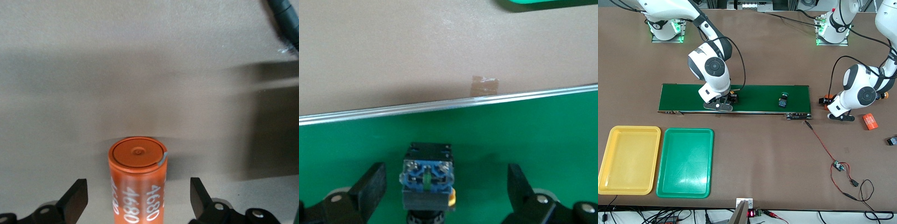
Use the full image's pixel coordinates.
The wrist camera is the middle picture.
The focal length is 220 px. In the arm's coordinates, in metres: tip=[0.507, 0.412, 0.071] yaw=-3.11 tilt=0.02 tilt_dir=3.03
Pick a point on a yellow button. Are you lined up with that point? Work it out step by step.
Yellow button: at (452, 198)
Where the gripper would land: (448, 170)
Offset right in the image ≈ 0.003 m
Offset up in the image ≈ -0.008 m
Image right, in the arm's axes = (cos(yaw), sin(yaw)) = (cos(-3.11), sin(-3.11)) = (-1.000, -0.032)
Image up, in the arm's axes = (-sin(yaw), cos(yaw)) = (0.032, -1.000)
Move = offset right · image right + offset up · image up = 0.003 · (-1.000, -0.032) + (-0.008) · (0.032, -1.000) = (-0.003, 0.008) m
Goal = tip + move = (0.507, 0.412) + (-0.003, 0.008) = (0.504, 0.420) m
Length of the move = √((-0.003)² + 0.008²) = 0.009 m
Lined up (within 0.02 m)? 0.009 < 0.02, so yes
